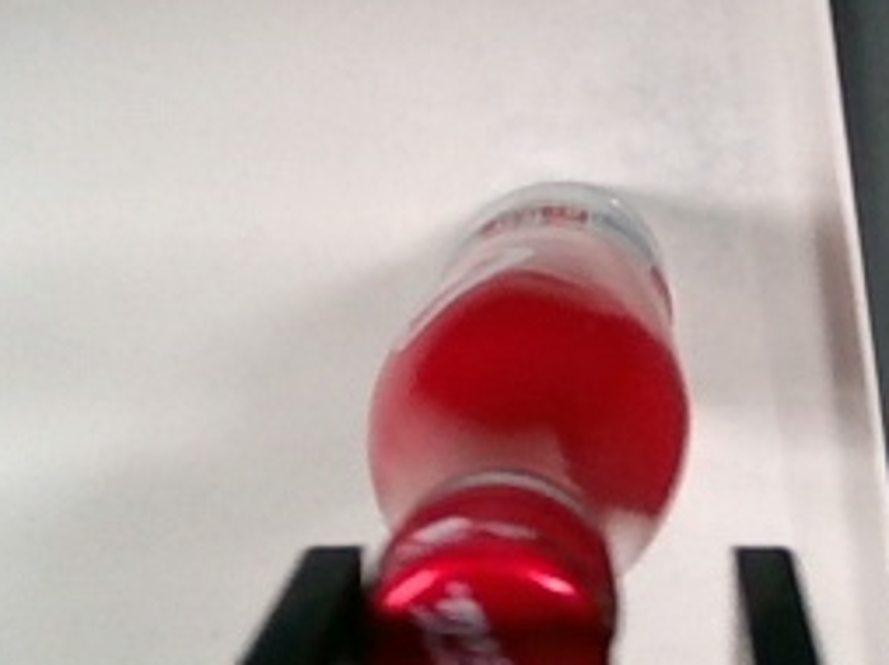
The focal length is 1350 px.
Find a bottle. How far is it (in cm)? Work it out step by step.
Pixel: (533, 414)
Opposite edges: (372, 425), (655, 526)
Span in pixels = √((655 - 372)² + (526 - 425)²) = 300 px
True span ≈ 4.4 cm
Depth = focal length · true span / span in pixels = 1350 · 4.4 / 300 = 19.8 cm
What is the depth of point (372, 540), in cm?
33.0
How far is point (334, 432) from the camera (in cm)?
32.7
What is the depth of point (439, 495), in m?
0.15
